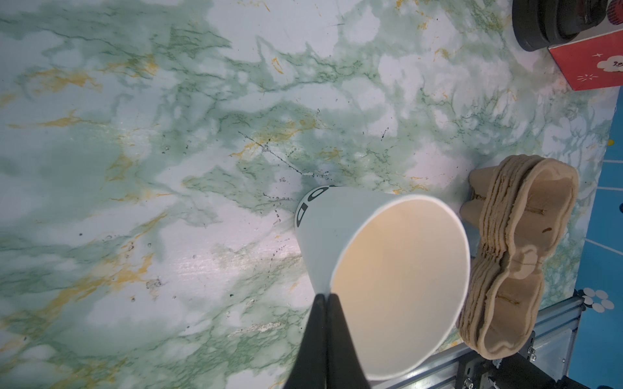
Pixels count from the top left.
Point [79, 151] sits 14 cm from the camera.
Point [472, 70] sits 26 cm from the camera.
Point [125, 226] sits 15 cm from the camera.
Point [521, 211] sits 22 cm from the camera.
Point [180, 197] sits 16 cm from the camera.
